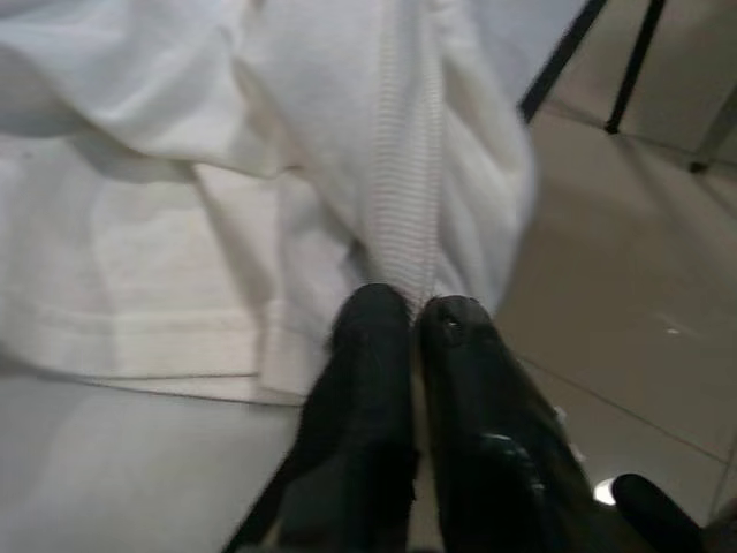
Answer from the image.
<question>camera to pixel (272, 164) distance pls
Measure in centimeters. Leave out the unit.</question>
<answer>13.1</answer>
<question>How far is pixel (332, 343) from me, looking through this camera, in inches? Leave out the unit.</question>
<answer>3.2</answer>
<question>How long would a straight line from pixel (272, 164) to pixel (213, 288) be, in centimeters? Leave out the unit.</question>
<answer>3.8</answer>
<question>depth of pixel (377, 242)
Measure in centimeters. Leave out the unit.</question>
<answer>9.9</answer>
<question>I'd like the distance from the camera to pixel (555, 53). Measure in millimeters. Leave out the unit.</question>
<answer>140</answer>
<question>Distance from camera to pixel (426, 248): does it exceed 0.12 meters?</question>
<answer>No</answer>
